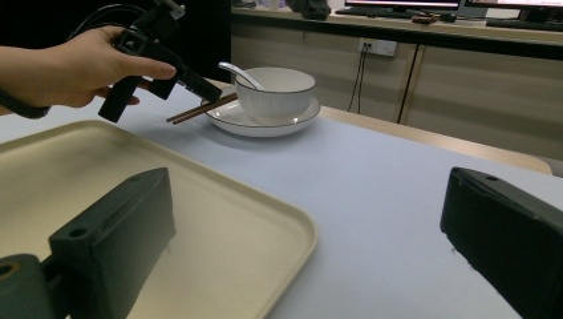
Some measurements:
Can you tell how far the point at x=40, y=83 is from the camera, in cm? Roughly is fine. Digits only.
=> 27
Can you tell how far the point at x=144, y=63 is from the camera, in cm? Roughly is fine. Digits only.
=> 32
Can you tell how far the point at x=445, y=49 is from the camera, in cm? Roughly is fine. Digits only.
=> 129
Can you tell how far the point at x=404, y=23 is from the camera, in cm? Roughly is fine. Digits only.
=> 134
Can you tell how far the point at x=337, y=190 is from the camera, in cm? Roughly is fine. Digits only.
=> 31
Can you tell how far the point at x=514, y=242 is from the camera, in cm? Roughly is fine. Digits only.
=> 7
How far does the camera sit from the point at x=425, y=59, in cm? Roughly is fine. Digits only.
=> 134
